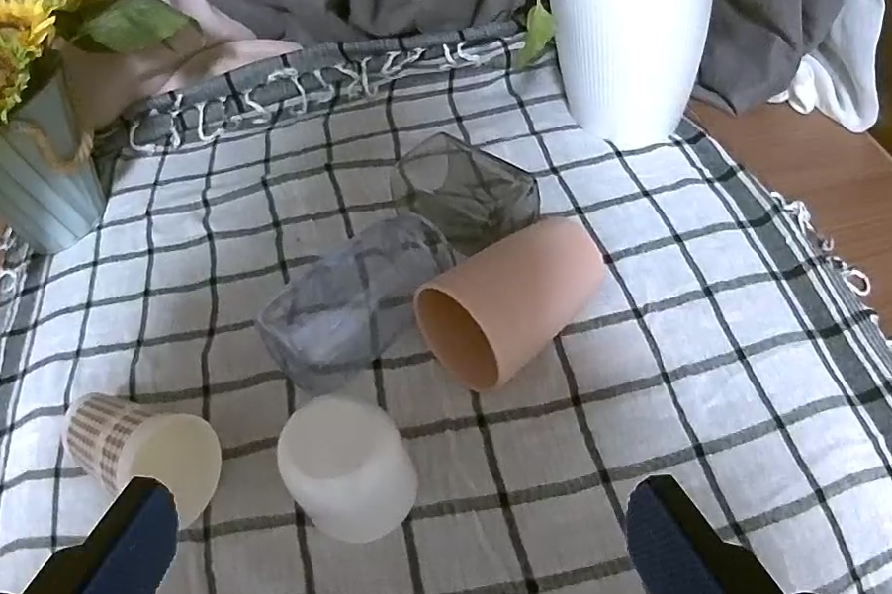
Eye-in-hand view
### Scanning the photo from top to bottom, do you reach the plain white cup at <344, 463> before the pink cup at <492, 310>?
no

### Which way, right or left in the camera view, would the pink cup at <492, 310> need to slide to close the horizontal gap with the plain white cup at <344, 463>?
left

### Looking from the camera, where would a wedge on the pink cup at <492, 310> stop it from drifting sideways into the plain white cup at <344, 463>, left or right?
left

